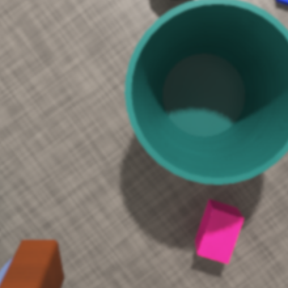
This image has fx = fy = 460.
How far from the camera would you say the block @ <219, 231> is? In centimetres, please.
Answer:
28.5 centimetres
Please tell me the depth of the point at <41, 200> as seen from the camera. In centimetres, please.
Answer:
32.0 centimetres
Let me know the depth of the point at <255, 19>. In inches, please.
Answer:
8.4 inches
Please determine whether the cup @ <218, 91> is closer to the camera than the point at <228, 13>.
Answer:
no
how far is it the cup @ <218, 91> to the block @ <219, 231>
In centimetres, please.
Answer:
9.1 centimetres
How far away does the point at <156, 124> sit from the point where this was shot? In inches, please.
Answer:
10.1 inches
